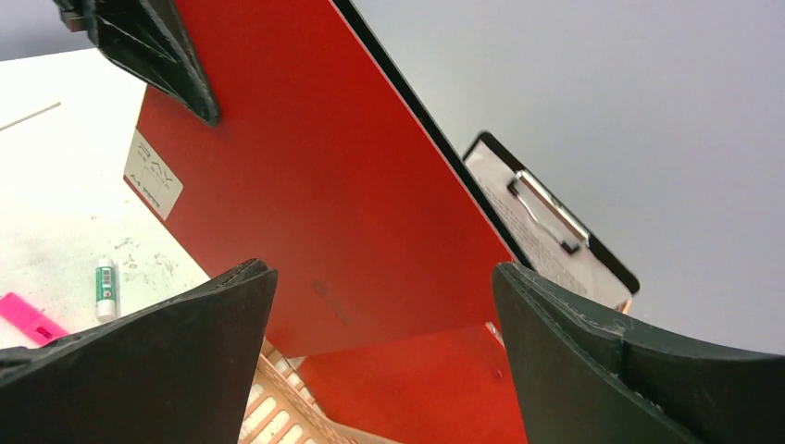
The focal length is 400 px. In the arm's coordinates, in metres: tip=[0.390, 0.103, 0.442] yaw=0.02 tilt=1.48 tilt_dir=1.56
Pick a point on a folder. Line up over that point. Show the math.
Folder: at (567, 254)
Where the gripper would land: (294, 431)
Error right in the picture ~ 0.240 m
Error up in the picture ~ 0.136 m
Picture right, in the arm's axes = (cos(yaw), sin(yaw)) = (cos(0.02), sin(0.02)) = (1.000, 0.020)
Picture up, in the arm's axes = (-sin(yaw), cos(yaw)) = (-0.020, 1.000)
Move = error right * picture right + error up * picture up = 0.240 * (1.000, 0.020) + 0.136 * (-0.020, 1.000) = (0.237, 0.141) m
Target = tip + move = (0.390, 0.103) + (0.237, 0.141) = (0.627, 0.244) m
Distance to move = sqrt(0.237**2 + 0.141**2) = 0.276 m
Lined up before the move (within 0.02 m)? 0.276 >= 0.02, so no
